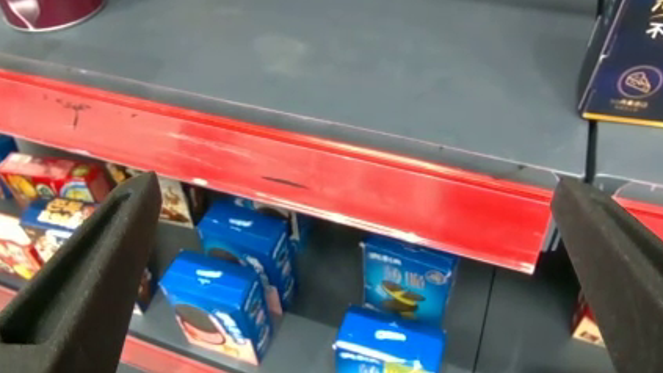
checking depth order, the point at <608, 63> or the point at <507, 300> nearer the camera?

point at <608, 63>

Say the depth of the point at <646, 7>. [inches] A rough figure will do.

8

What's the front-to-back distance from the point at <71, 267> to the point at <536, 121>, relative to the camera, in inches? A rough figure will do.

6

Need depth of the point at <271, 129> from the camera. [inches] A rough figure will do.

10

